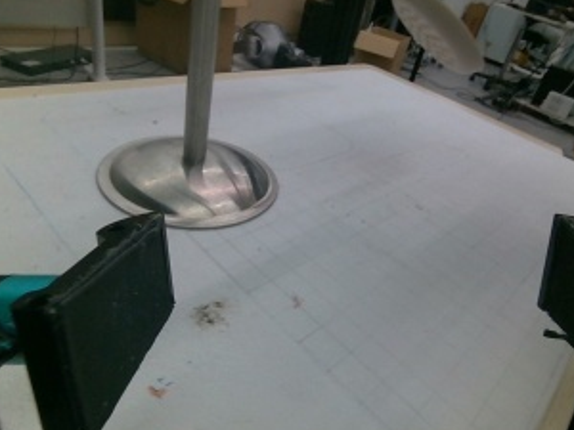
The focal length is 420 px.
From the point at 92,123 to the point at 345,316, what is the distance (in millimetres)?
310

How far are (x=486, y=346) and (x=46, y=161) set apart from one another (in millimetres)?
360

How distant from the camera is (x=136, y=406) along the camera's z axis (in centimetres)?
19.9

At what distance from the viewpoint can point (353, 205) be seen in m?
0.380

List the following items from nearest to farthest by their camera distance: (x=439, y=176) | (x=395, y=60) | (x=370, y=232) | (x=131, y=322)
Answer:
(x=131, y=322)
(x=370, y=232)
(x=439, y=176)
(x=395, y=60)

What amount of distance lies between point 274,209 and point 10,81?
1.979 metres

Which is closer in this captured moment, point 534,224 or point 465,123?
point 534,224

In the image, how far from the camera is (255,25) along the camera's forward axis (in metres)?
2.533

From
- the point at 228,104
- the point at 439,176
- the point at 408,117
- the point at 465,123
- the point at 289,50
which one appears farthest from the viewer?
the point at 289,50

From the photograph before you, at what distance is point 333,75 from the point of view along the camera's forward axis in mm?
722

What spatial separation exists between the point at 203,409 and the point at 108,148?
26.4 cm

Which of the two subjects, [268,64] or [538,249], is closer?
[538,249]

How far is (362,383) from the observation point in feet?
0.751

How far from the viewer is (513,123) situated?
296.1 centimetres

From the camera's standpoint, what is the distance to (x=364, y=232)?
348mm

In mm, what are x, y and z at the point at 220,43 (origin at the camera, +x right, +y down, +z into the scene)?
(-349, -920, 2229)

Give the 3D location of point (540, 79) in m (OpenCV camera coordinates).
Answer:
(2.045, -1.096, 3.186)

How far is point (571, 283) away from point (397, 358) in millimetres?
185

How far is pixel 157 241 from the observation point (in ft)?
0.289

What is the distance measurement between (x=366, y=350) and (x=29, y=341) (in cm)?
21.5

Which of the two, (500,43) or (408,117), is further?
(500,43)

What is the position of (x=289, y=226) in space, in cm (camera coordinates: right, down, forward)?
(0.3, 0.9, 33.5)

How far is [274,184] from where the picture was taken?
1.242 ft
